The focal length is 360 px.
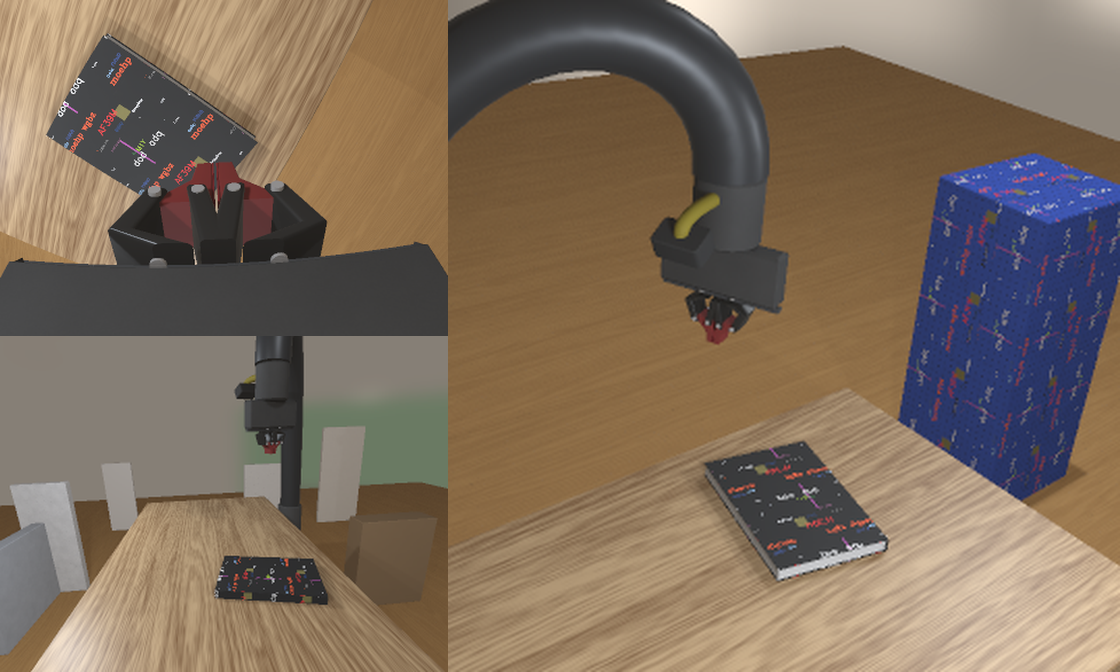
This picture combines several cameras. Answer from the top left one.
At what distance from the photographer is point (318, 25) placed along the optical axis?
0.356 metres

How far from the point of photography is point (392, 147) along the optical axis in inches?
57.64

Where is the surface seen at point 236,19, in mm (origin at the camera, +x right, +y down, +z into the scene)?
(14, -154, 349)

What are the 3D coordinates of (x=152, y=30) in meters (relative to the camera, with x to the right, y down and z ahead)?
(-0.075, -0.143, 0.350)

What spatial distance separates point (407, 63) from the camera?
1.280m

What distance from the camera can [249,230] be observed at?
129mm

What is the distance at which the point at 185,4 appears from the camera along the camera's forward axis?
1.112ft

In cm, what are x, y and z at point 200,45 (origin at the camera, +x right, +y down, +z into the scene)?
(-2.4, -12.9, 36.1)

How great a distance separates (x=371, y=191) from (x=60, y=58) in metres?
1.514

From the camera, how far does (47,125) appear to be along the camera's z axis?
39.5cm

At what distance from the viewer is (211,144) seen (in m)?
0.400

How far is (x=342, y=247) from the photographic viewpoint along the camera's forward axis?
173.1cm

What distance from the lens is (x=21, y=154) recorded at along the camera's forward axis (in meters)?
0.412
